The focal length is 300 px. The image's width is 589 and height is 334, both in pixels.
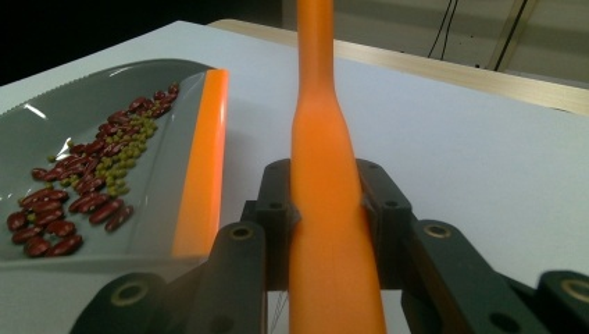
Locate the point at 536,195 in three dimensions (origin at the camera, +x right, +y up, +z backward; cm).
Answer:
(16.1, -1.9, -19.8)

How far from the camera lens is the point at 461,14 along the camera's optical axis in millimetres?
1153

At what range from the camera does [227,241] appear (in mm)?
69

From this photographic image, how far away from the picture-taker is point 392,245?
3.09 inches

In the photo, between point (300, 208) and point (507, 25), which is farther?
point (507, 25)

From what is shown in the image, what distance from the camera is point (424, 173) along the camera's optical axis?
0.22 meters

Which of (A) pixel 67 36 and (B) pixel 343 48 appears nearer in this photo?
(B) pixel 343 48

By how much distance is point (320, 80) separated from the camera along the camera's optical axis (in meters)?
0.16

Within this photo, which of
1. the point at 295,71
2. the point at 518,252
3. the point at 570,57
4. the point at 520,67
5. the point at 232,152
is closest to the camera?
the point at 518,252

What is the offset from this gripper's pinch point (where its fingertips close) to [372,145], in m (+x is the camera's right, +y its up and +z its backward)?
(0.055, 0.023, -0.132)

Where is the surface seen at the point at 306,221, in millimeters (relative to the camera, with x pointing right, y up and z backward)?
(3, -16, -85)

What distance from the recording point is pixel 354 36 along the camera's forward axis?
1426 millimetres

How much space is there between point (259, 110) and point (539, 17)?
49.54 inches

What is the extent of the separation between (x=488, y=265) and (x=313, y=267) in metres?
0.04

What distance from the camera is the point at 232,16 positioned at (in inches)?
41.04

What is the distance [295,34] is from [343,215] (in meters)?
0.47

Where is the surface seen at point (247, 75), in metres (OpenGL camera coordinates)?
(-0.053, 0.105, -0.350)

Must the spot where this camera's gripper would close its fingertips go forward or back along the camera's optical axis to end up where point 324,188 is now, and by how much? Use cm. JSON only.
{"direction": "back", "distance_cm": 2.0}

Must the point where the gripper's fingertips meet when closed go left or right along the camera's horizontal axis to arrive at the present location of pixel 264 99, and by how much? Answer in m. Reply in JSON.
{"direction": "left", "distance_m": 0.039}

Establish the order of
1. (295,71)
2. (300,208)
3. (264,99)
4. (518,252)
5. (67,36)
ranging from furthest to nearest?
(67,36), (295,71), (264,99), (518,252), (300,208)

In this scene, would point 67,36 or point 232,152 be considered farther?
point 67,36

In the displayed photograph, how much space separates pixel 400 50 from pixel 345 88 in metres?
1.19

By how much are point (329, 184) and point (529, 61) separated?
4.664 feet

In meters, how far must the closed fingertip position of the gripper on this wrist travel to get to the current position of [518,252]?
0.14

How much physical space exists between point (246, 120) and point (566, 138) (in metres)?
0.27

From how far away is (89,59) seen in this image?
0.41 metres

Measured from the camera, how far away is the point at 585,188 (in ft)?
0.66
